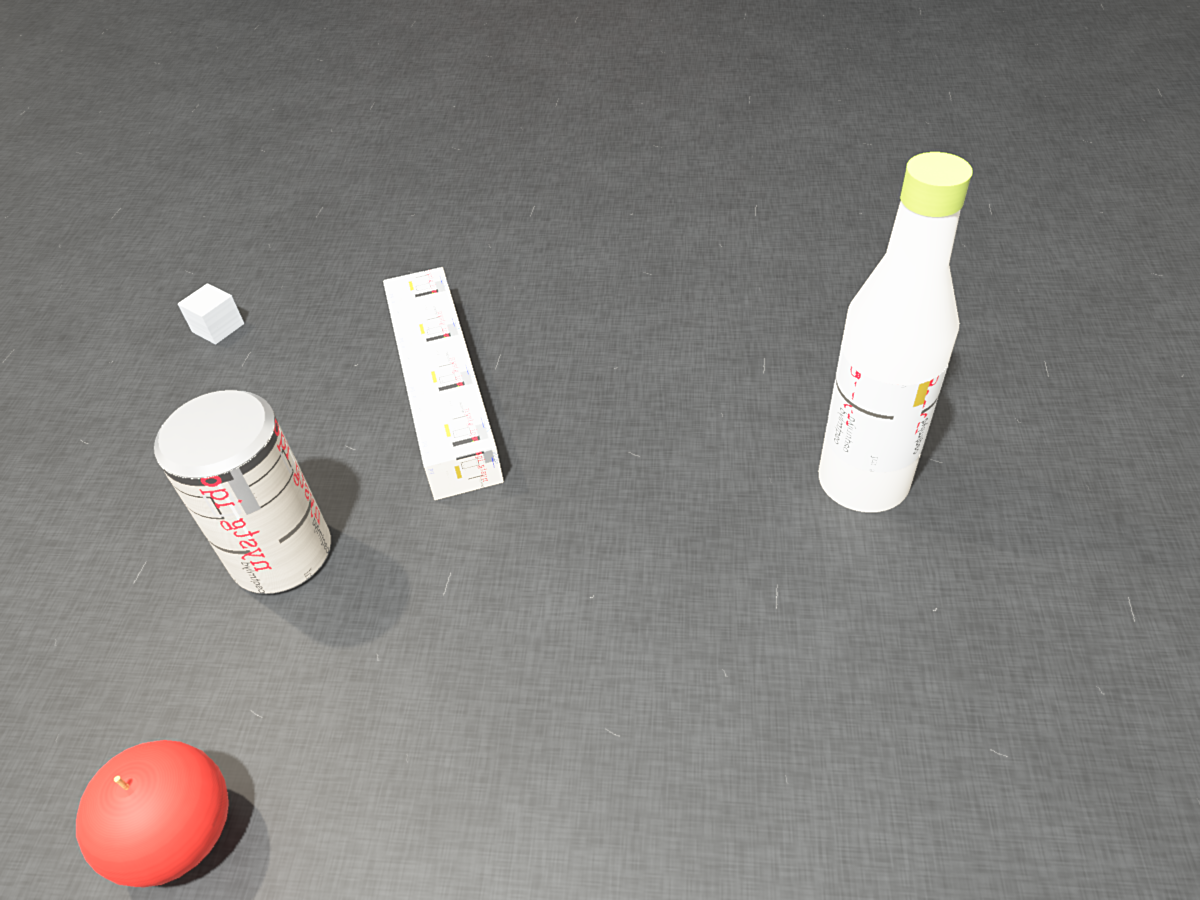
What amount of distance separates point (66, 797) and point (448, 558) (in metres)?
0.244

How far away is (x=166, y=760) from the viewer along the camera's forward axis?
444mm

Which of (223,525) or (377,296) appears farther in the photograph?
(377,296)

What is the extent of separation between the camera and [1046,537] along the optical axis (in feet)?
1.870

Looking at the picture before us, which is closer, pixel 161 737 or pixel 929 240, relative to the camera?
pixel 929 240

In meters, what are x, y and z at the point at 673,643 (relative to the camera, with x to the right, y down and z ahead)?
(0.043, 0.114, 0.536)

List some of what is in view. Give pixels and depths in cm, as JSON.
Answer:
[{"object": "cube", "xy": [211, 313], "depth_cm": 72.7}, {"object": "box", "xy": [441, 386], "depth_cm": 64.1}]

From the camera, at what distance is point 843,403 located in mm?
542

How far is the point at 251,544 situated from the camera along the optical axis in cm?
53.4

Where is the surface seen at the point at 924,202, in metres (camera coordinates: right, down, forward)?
(0.156, -0.119, 0.438)

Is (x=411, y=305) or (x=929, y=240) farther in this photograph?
(x=411, y=305)

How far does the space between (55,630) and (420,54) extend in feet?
2.570

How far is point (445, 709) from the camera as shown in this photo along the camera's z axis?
516 mm

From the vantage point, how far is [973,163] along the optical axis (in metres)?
0.854

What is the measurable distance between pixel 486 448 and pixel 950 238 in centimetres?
30.7

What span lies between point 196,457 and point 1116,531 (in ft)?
1.802

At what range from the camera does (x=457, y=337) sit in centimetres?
67.6

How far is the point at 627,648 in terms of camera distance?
53.5 centimetres
